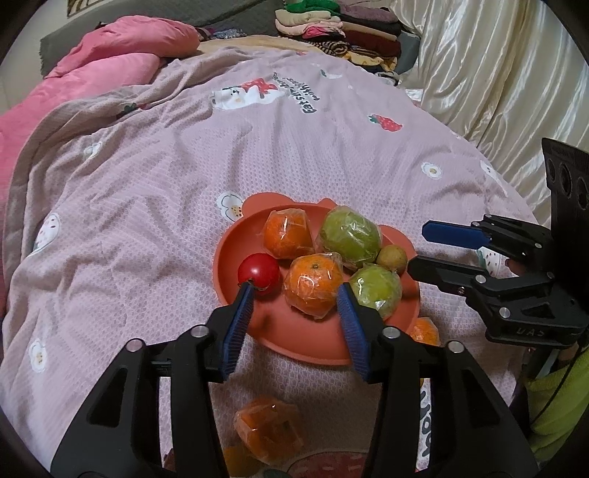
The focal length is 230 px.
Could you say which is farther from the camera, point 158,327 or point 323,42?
point 323,42

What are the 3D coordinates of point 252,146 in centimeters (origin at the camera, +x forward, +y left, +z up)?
(24.3, 4.7, 10.2)

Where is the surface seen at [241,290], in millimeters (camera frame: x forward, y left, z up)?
(111, 27, -28)

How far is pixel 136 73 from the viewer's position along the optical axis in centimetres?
33.4

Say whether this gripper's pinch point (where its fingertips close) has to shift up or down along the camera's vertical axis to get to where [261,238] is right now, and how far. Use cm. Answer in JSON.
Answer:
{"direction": "up", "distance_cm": 3.2}

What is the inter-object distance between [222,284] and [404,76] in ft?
5.984

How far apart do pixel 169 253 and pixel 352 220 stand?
0.467 feet

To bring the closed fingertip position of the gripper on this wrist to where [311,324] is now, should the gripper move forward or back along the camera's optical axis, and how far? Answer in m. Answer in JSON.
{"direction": "forward", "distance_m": 0.024}

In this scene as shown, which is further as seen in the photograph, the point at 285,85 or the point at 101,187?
the point at 285,85

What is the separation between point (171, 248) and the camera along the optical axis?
155 mm

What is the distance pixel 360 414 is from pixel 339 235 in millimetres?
138

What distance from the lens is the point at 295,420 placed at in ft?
0.324

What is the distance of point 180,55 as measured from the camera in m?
0.606

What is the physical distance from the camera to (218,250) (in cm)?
15.3

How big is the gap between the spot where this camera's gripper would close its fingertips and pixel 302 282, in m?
0.012

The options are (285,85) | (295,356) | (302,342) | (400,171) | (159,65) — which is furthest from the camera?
(159,65)

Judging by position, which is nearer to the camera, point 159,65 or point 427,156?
point 427,156

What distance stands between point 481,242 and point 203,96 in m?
0.413

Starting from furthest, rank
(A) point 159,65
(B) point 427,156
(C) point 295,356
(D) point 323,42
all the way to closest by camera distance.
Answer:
(D) point 323,42 → (A) point 159,65 → (B) point 427,156 → (C) point 295,356

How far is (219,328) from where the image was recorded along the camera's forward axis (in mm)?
82

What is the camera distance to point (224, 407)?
108 mm

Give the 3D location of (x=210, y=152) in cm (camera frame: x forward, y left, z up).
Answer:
(22.7, 9.2, 9.2)

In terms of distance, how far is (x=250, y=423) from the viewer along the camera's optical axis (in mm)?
89

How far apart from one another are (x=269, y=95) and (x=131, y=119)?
0.249 m

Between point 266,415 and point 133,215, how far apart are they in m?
0.182

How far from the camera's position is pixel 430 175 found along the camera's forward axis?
25.8cm

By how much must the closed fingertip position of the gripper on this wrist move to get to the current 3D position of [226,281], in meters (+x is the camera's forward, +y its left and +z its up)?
(0.016, 0.045, 0.004)
